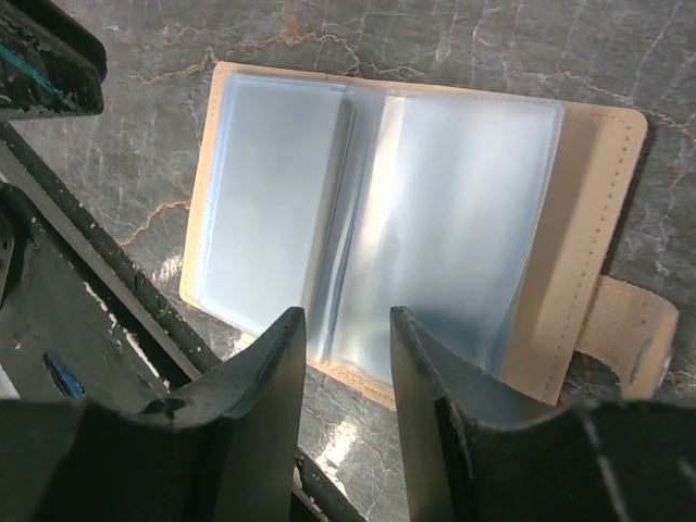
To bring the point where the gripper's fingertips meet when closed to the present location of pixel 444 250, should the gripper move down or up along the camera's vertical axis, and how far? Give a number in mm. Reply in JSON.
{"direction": "up", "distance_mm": 21}

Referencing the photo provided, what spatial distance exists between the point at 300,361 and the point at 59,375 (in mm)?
223

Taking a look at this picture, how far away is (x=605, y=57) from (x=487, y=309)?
73 millimetres

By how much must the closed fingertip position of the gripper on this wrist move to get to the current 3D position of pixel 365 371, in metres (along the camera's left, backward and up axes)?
(-0.006, -0.012, -0.020)

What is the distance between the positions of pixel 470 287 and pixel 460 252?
1.1 cm

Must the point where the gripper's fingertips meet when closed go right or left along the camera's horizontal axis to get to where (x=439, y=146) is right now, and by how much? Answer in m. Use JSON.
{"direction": "right", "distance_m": 0.027}

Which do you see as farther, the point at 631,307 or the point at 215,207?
the point at 215,207

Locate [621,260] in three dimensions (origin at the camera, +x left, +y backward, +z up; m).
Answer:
(-0.071, -0.120, 0.000)

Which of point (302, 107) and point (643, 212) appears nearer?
point (643, 212)

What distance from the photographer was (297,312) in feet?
0.455

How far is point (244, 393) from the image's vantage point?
0.263ft

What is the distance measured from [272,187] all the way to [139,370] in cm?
13.6

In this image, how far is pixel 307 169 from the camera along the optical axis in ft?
0.540

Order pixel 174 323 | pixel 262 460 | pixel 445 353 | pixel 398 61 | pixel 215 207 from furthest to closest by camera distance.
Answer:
pixel 174 323 > pixel 215 207 > pixel 398 61 > pixel 445 353 > pixel 262 460

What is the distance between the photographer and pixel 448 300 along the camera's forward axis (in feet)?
0.462

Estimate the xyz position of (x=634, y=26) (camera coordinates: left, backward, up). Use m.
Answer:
(-0.072, -0.116, 0.059)

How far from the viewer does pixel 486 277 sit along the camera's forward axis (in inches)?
5.29

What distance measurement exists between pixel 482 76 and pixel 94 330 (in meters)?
0.242

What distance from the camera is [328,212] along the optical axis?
0.160 metres

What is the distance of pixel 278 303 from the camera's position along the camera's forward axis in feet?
0.569

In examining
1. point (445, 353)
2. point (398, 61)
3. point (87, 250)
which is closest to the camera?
point (445, 353)

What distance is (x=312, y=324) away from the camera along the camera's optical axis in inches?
6.62

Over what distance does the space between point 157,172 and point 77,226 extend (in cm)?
9.9

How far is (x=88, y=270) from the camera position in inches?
10.96

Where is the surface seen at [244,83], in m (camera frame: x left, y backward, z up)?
(0.040, -0.179, 0.068)

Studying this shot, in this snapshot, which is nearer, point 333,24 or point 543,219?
point 543,219

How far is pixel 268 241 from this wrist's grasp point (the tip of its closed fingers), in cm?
4.7
